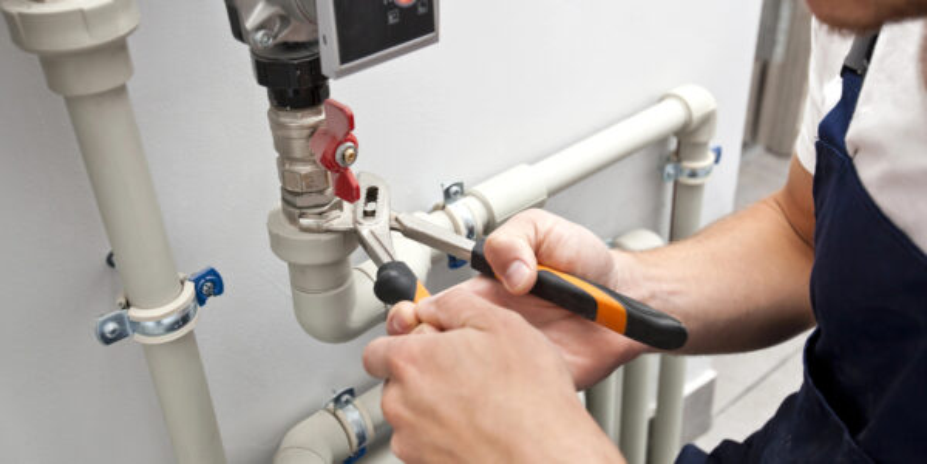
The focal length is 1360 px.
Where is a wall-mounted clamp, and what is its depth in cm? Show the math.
Position in the image: (161, 316)
Edge pixels: (99, 341), (224, 286)
Apparent size = √((224 - 99)² + (341 - 286)²) = 137 px
Real size ≈ 9.8 cm
Distance = focal length · real size / apparent size = 1360 · 9.8 / 137 = 97.3 cm
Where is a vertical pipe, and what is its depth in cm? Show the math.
Position in the image: (125, 195)
Edge pixels: (95, 95), (158, 305)
Apparent size = √((158 - 95)² + (305 - 95)²) = 219 px
Real size ≈ 14.7 cm
Distance = focal length · real size / apparent size = 1360 · 14.7 / 219 = 91.3 cm
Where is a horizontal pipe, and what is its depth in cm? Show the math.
Position in the image: (611, 144)
Edge pixels: (541, 180), (686, 109)
Apparent size = √((686 - 541)² + (180 - 109)²) = 161 px
Real size ≈ 15.0 cm
Distance = focal length · real size / apparent size = 1360 · 15.0 / 161 = 126.7 cm
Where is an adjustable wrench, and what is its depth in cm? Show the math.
Position in the image: (560, 288)
Edge pixels: (390, 220), (686, 337)
Apparent size = √((686 - 390)² + (337 - 220)²) = 318 px
Real size ≈ 21.6 cm
Distance = focal length · real size / apparent size = 1360 · 21.6 / 318 = 92.4 cm
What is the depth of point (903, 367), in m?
0.88
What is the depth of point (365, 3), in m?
0.87
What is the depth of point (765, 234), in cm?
110.8
